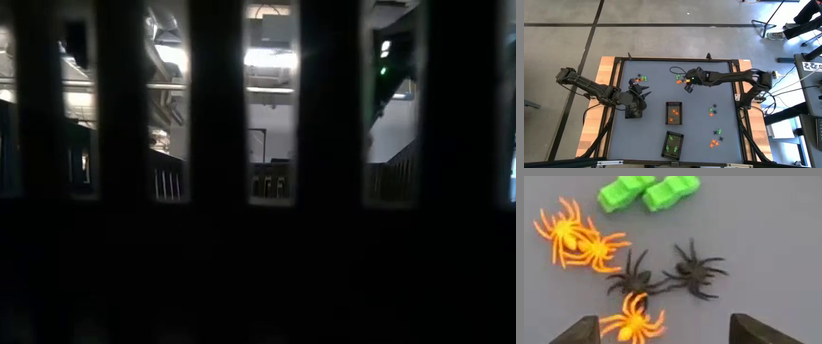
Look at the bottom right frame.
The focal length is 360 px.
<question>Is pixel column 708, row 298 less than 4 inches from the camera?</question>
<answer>no</answer>
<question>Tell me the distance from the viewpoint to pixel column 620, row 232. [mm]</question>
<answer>Around 204 millimeters.</answer>
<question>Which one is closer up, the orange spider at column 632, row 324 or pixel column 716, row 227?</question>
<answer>The orange spider at column 632, row 324 is in front.</answer>
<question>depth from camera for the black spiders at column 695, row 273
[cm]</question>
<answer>Somewhere near 20.6 centimeters.</answer>
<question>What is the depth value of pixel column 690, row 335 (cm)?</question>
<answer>19.5 centimeters.</answer>
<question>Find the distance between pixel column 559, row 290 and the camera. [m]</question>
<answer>That's 0.184 meters.</answer>
